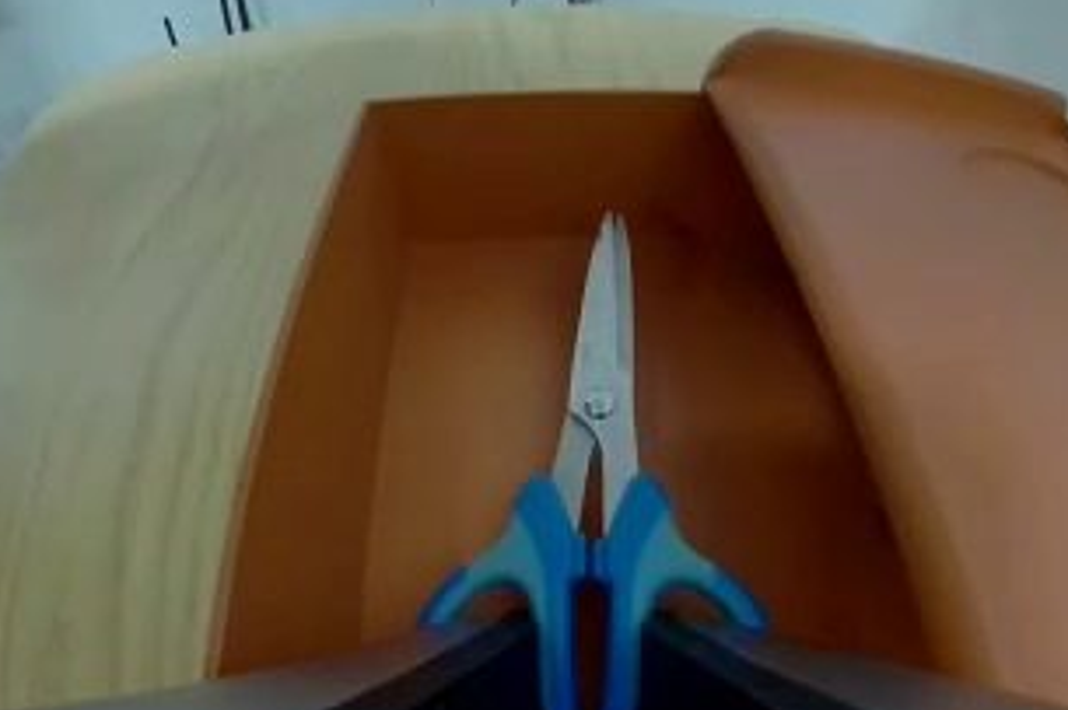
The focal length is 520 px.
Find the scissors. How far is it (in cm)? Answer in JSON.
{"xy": [541, 554], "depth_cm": 10.5}
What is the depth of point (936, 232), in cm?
10.6
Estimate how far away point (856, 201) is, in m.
0.110
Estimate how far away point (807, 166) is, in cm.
11.6
